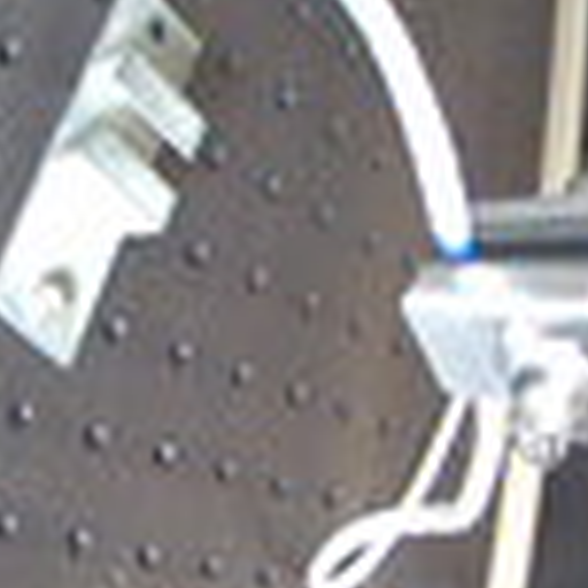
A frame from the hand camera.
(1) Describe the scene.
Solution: A pale notched bracket sits at the upper left against a dark board covered in rows of small holes. On the right is a silvery metal part, with a thick white tube or cable above it and thinner white cords looping below. The picture is blurry, and light-coloured upright strips show along the right side.
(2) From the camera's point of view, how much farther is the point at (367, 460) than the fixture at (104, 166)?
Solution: 0.108 m
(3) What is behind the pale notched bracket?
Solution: A dark board dotted with rows of small holes is behind it.
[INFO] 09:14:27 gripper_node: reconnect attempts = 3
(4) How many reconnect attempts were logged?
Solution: The log shows 3 reconnect attempts.
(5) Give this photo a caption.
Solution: A blurry close-up of a pale bracket, white cords and a silvery part in front of a dark perforated board.
